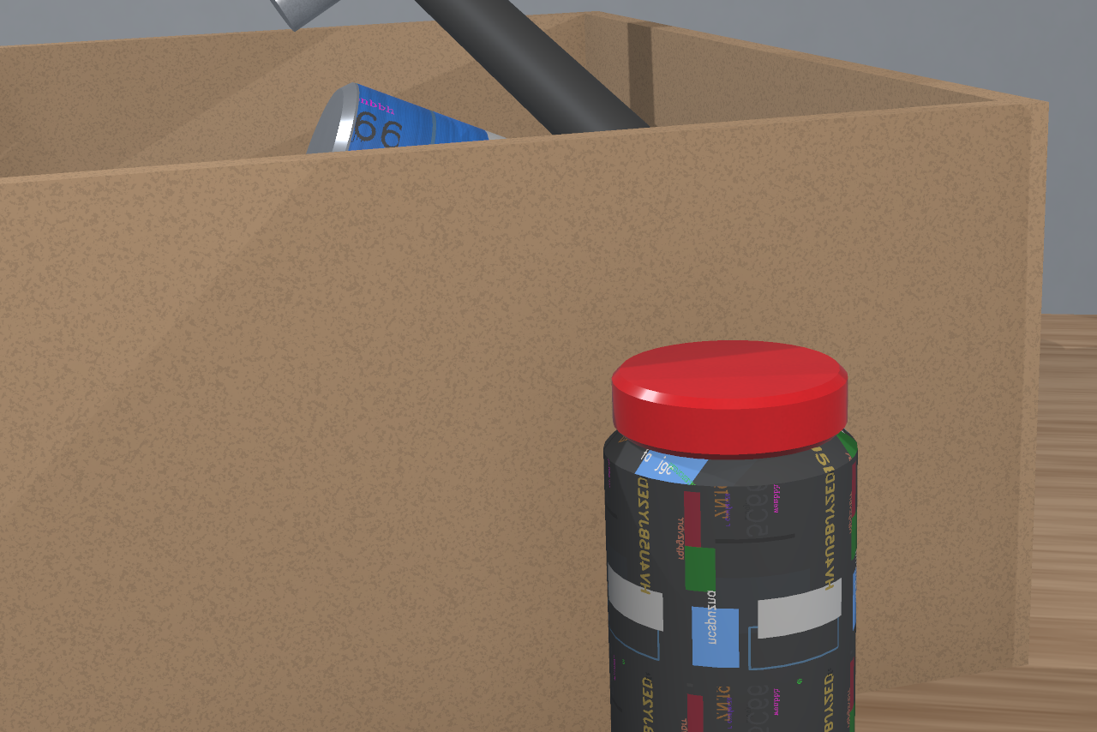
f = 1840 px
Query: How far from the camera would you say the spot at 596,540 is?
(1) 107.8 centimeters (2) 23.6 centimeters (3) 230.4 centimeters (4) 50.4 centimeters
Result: 4
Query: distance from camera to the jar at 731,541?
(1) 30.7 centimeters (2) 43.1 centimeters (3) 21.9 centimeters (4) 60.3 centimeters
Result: 2
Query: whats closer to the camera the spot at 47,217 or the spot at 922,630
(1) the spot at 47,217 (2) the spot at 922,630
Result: 1
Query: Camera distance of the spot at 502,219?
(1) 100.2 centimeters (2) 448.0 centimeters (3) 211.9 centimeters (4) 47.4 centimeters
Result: 4
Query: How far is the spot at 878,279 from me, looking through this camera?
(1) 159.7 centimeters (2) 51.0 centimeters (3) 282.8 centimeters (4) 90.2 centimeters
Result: 2
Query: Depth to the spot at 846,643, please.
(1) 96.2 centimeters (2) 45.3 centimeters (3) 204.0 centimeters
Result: 2
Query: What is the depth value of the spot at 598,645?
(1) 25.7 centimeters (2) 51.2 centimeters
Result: 2
